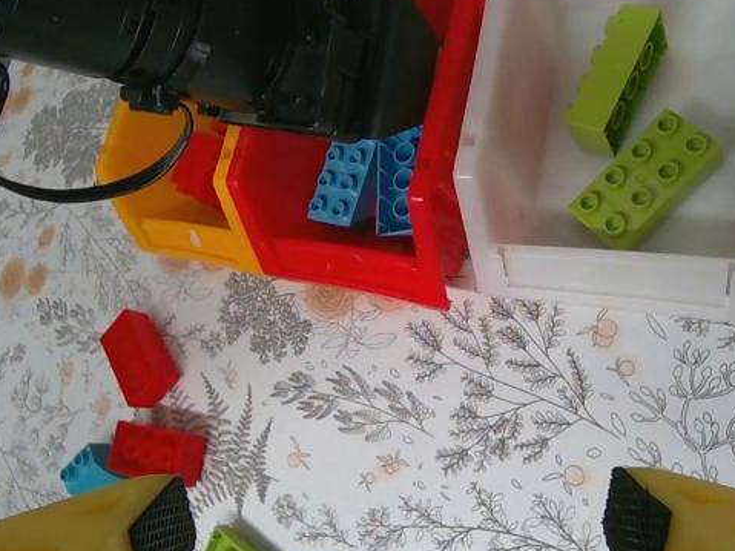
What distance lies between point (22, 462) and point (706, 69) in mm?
543

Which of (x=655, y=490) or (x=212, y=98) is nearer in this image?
(x=655, y=490)

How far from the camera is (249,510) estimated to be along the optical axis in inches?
14.13

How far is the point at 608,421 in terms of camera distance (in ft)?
0.88

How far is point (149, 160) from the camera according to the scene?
1.332ft

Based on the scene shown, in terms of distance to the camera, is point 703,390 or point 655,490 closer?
point 655,490

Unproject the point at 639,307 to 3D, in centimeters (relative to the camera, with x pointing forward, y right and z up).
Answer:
(24.5, 11.4, -1.3)

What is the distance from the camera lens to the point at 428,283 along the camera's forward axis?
285 mm

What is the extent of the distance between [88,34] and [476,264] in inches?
6.95

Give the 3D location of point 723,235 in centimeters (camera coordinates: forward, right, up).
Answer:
(26.0, 15.9, 1.8)

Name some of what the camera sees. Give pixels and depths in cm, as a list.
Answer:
- yellow-orange bin (157, 220): 40.2 cm
- white bin (616, 266): 24.2 cm

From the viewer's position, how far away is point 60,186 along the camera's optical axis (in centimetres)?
55.3

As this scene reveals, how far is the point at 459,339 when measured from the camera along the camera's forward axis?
315mm

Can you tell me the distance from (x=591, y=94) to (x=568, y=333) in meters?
0.11

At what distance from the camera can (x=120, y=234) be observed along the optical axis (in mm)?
487

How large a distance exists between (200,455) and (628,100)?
320 mm

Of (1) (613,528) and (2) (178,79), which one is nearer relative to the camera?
(1) (613,528)

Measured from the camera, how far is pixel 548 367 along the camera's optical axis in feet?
0.95
